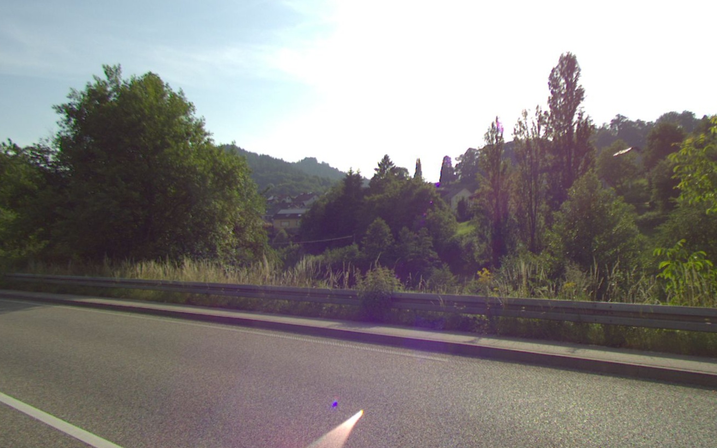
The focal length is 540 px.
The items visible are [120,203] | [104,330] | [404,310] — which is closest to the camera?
[404,310]

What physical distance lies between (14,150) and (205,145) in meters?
18.9

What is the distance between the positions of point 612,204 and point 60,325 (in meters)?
23.7

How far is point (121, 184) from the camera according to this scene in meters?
22.4

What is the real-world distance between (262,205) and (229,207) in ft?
33.0

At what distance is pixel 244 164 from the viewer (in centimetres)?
2722

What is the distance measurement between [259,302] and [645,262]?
69.0 feet

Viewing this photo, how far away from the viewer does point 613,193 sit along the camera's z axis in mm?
26485

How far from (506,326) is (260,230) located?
30.0 metres

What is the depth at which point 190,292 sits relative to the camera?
15.3 meters

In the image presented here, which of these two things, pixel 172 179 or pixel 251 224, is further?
pixel 251 224

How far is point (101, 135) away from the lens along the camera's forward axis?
22.7m

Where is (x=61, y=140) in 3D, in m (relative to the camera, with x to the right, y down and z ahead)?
(-14.47, -3.98, 28.22)

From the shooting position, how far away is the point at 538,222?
7349cm

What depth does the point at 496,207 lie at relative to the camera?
7795 cm

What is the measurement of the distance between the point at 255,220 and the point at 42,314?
2062 cm

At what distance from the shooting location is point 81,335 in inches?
415

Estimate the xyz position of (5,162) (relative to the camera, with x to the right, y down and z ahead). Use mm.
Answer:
(-24001, -4038, 39555)

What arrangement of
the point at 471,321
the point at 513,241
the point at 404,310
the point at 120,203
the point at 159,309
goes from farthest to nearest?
the point at 513,241, the point at 120,203, the point at 159,309, the point at 404,310, the point at 471,321

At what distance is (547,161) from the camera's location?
230 feet

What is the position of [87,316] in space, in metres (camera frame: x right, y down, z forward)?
(-6.56, 2.21, 13.80)

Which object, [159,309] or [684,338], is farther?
[159,309]

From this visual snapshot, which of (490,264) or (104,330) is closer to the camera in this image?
(104,330)
